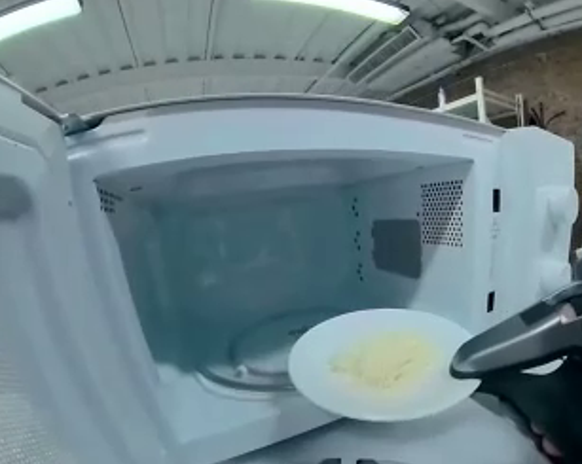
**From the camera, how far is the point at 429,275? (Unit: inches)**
Maybe 11.7 inches.

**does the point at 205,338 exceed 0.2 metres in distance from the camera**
Yes

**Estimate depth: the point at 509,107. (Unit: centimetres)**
About 210.4 centimetres.

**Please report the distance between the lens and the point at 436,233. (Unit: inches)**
Looks like 11.1 inches.

